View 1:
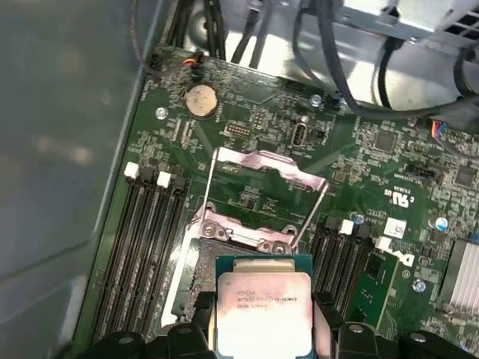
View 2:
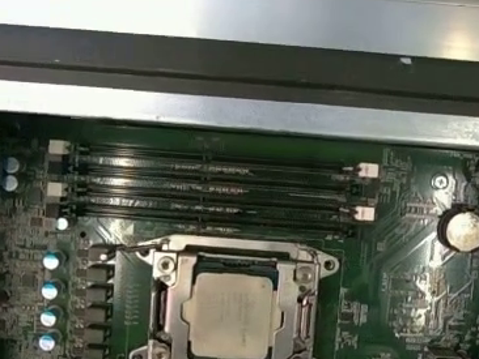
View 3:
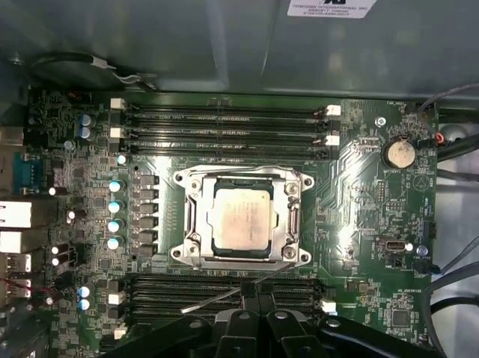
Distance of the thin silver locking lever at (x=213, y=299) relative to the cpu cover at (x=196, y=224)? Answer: 5.6 cm.
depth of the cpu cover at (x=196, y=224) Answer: 21.3 cm.
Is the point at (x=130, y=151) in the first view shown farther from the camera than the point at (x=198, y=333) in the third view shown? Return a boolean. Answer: True
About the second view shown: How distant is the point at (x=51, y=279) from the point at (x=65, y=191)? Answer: 5.0 cm.
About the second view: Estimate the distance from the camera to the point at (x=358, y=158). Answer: 25.9 cm.
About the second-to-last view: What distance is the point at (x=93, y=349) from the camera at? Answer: 26.0 cm.
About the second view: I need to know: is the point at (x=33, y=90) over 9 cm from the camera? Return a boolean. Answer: True
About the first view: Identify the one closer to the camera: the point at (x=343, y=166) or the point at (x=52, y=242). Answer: The point at (x=52, y=242).
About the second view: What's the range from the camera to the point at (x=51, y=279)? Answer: 26.4 cm.
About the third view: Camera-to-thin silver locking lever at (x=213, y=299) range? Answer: 21.5 cm.
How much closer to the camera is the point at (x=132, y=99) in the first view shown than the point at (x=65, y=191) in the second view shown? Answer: 4.2 cm.
